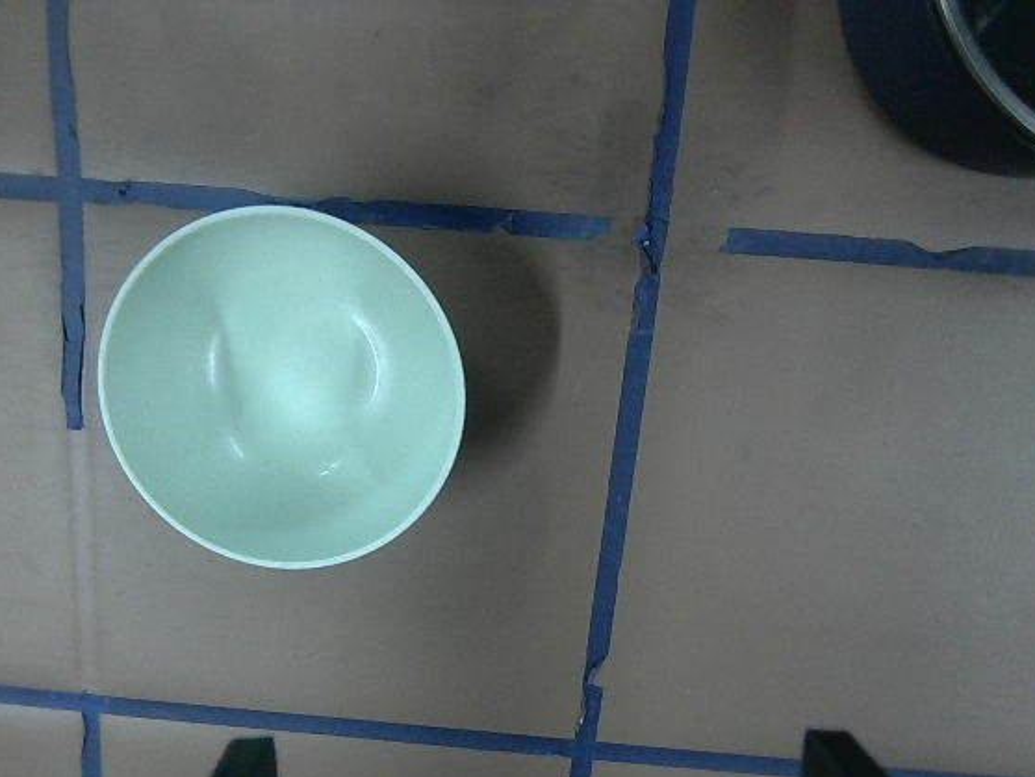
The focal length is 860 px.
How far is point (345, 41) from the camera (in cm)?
32.6
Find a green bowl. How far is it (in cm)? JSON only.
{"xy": [279, 381], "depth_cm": 35.8}
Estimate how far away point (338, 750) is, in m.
0.41
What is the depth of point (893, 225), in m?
0.33
